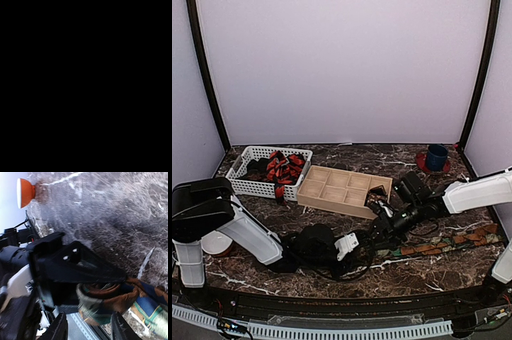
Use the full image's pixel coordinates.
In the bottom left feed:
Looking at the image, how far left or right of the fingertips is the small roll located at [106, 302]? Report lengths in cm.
right by 1.5cm

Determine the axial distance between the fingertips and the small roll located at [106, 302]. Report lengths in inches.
0.4in

